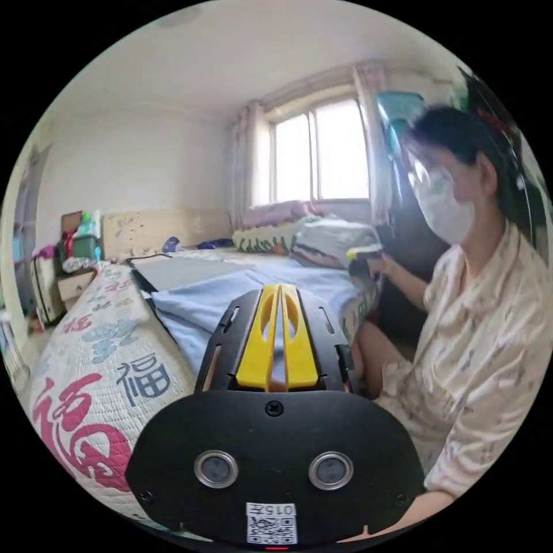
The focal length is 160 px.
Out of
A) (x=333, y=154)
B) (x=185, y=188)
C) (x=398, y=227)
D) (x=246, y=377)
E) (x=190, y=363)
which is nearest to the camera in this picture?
(x=246, y=377)

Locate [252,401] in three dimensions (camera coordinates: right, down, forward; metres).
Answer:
(-0.010, 0.042, 0.047)

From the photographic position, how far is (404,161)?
59.6 centimetres

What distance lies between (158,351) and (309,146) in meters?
2.404

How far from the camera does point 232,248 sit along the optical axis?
1959 mm

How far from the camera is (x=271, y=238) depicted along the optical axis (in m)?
1.329

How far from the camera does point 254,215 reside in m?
1.610

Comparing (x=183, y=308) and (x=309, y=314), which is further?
(x=183, y=308)

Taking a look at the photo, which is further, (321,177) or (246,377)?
(321,177)

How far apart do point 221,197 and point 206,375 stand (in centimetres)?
289.0

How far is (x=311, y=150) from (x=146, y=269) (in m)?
2.144

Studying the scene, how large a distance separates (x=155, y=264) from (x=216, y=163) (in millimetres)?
2168

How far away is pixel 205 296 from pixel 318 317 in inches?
13.28

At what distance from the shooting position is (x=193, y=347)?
203mm

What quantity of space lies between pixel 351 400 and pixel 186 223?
2.543 meters

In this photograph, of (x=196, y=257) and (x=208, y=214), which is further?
(x=208, y=214)

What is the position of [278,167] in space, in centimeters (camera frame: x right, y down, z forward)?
(-2.3, -167.1, 202.3)

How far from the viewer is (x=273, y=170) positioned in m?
2.031

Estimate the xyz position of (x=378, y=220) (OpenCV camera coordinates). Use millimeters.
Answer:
(805, -499, 1129)

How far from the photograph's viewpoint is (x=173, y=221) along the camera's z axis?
6.080 feet

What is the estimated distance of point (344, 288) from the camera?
1.615 ft

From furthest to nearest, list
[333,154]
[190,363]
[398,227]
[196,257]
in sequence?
1. [333,154]
2. [196,257]
3. [398,227]
4. [190,363]

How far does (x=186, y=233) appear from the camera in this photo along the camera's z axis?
2.023 m
